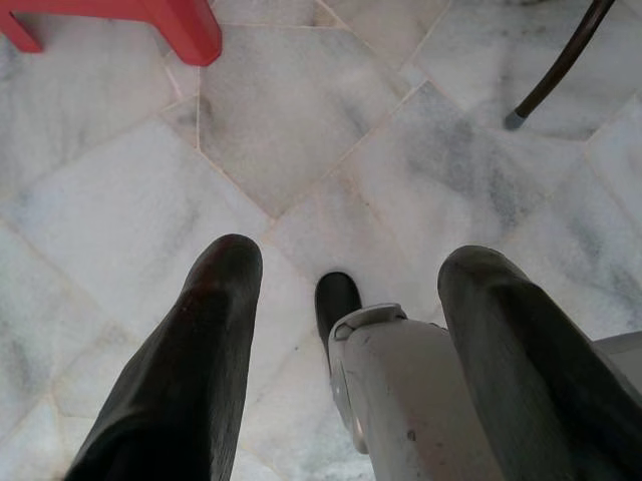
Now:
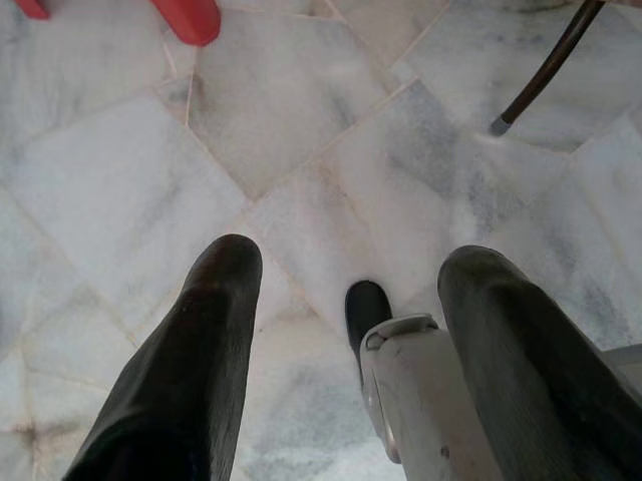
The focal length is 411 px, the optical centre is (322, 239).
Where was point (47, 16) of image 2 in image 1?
[41, 48]
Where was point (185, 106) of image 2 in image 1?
[194, 129]
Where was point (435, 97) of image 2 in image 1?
[447, 98]
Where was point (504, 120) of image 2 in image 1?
[518, 114]
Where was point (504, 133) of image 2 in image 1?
[518, 127]
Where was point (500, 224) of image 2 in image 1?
[523, 219]
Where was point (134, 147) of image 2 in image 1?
[147, 176]
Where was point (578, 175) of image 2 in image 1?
[594, 162]
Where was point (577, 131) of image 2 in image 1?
[589, 119]
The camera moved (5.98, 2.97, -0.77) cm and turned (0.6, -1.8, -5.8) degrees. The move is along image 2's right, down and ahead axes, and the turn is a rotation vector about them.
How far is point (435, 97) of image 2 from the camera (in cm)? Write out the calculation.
Same point in image 1: (447, 98)
Lens distortion: small
Without the rotation = (447, 98) rotated by (-0.6, 1.8, 5.8) degrees = (474, 115)
Shift in x = 474 - 435 = 39 px
Pixels from centre = 474 - 322 = 152 px
Depth = (focal length * move right - pixels from centre * move ahead) / shift = (411 * 5.98 - 152 * (-0.77)) / 39 = (2457.78 - (-117.04)) / 39 = 2574.82 / 39 = 66.0 cm
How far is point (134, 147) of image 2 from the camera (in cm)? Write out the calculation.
Same point in image 1: (147, 176)
Lens distortion: small
Without the rotation = (147, 176) rotated by (-0.6, 1.8, 5.8) degrees = (169, 165)
Shift in x = 169 - 134 = 35 px
Pixels from centre = 169 - 322 = -153 px
Depth = (focal length * move right - pixels from centre * move ahead) / shift = (411 * 5.98 - (-153) * (-0.77)) / 35 = (2457.78 - 117.81) / 35 = 2339.97 / 35 = 66.9 cm
